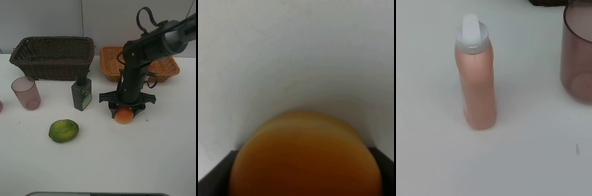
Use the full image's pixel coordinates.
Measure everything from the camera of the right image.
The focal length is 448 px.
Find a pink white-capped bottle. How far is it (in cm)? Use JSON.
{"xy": [475, 77], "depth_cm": 38.2}
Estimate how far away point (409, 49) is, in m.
0.510
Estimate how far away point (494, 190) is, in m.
0.400
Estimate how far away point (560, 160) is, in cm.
41.9
